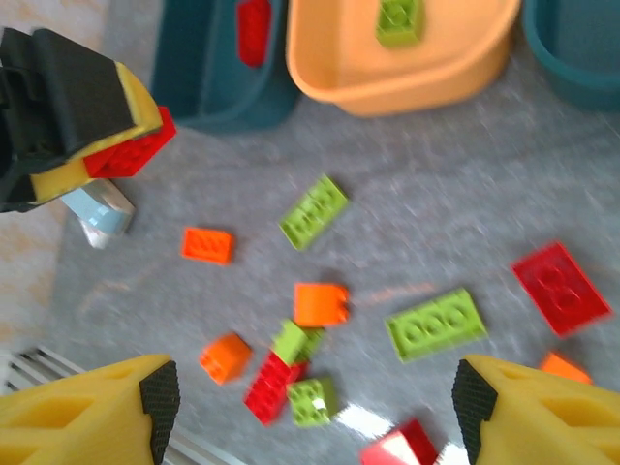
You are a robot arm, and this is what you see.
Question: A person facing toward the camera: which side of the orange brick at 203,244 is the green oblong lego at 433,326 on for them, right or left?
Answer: left

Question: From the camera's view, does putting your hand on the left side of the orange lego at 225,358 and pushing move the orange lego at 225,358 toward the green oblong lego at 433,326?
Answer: yes

